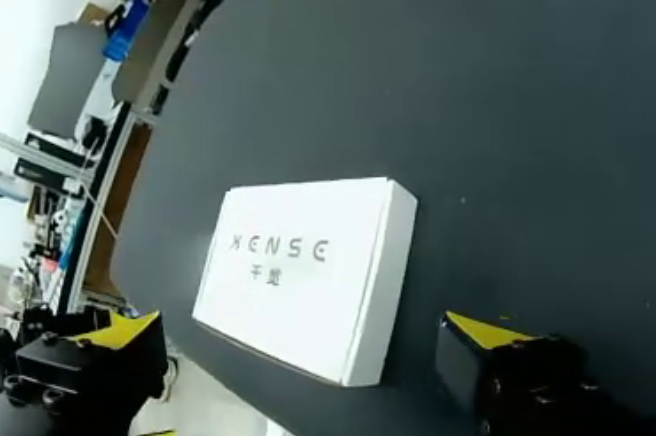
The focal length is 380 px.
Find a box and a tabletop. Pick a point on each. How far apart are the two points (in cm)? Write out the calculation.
Box: at (311, 273), depth: about 25.6 cm
Tabletop: at (585, 32), depth: about 20.4 cm
Offset in the image plane: about 27.2 cm
Depth offset = 25.6 - 20.4 = 5.2 cm
Total distance = sqrt(offset in the image plane^2 + depth offset^2) = sqrt(27.2^2 + 5.2^2) = 27.7 cm
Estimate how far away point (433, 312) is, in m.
0.228
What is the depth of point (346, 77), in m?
0.380
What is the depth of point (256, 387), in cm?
30.9
